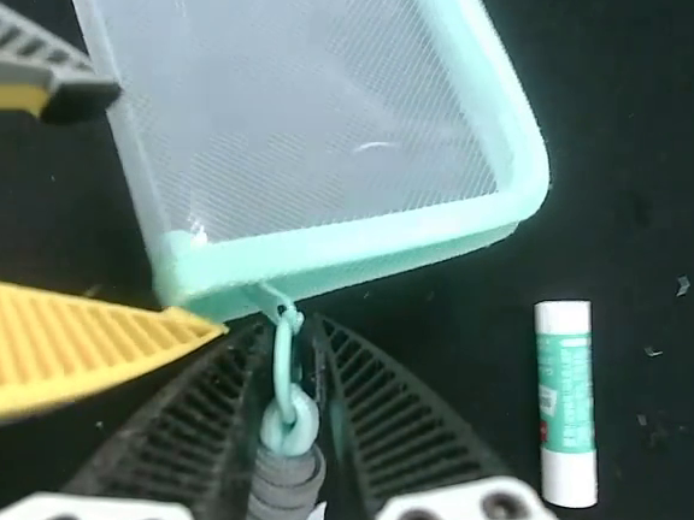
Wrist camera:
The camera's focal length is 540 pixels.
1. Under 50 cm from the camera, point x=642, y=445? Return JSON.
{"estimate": true}
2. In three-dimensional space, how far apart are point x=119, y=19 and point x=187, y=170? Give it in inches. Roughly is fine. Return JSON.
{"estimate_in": 2}
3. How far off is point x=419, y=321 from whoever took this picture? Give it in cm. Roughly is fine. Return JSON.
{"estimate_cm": 21}
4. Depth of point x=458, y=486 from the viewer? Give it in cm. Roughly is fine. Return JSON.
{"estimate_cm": 8}
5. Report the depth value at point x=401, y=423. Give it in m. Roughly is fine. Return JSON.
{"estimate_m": 0.10}
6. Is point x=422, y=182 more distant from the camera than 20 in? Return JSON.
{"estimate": false}
